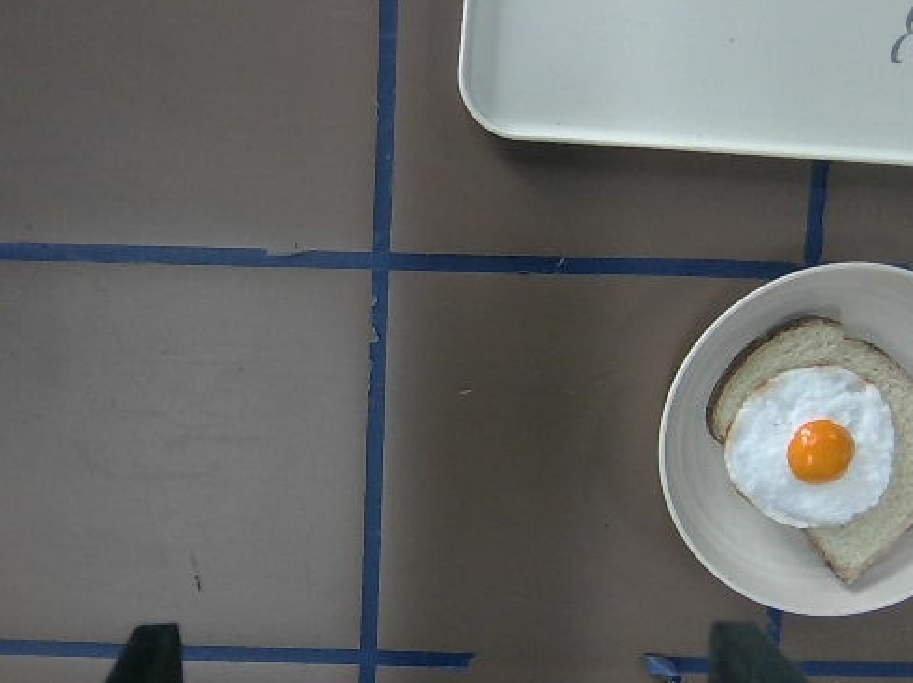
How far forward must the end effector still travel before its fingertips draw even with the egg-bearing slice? 30.5 cm
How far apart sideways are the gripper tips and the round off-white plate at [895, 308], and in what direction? 27.2 cm right
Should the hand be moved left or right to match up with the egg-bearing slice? right
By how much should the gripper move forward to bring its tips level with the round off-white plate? 32.2 cm
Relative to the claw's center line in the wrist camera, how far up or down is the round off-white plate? 3.6 cm up
